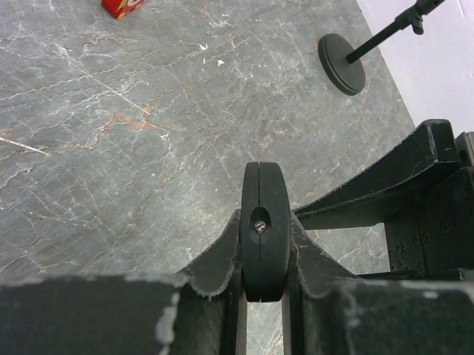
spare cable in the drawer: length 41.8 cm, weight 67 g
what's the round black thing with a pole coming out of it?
A stand base
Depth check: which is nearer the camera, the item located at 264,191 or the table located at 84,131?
the item located at 264,191
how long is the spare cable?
The spare cable is 41.8 cm long.
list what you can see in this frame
A grey marbled surface, a small red object at the top edge, a round black base with a pole, and black gripper parts.
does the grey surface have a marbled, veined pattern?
Yes, it has pale and rusty veins running through it.
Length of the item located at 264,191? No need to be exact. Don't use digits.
thirty-nine millimetres
